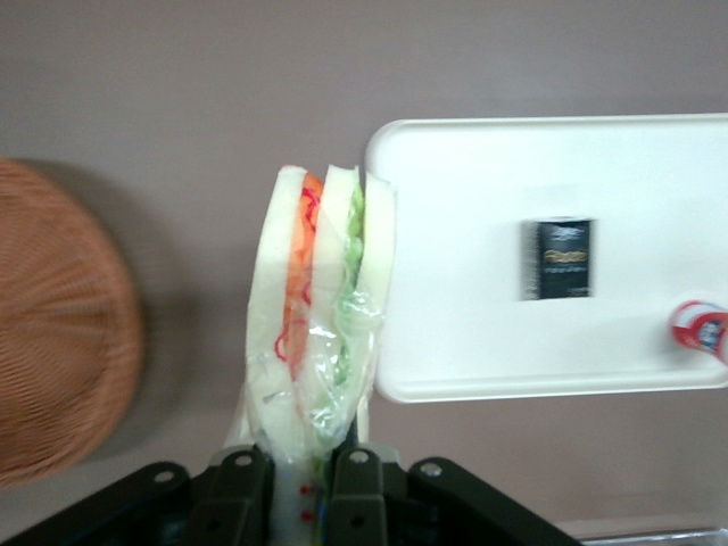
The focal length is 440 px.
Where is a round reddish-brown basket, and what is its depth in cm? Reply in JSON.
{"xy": [72, 336], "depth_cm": 40.7}
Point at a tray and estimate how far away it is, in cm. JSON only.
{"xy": [466, 338], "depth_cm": 43.4}
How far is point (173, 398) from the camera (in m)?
0.434
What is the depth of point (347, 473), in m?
0.110
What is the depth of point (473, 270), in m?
0.422
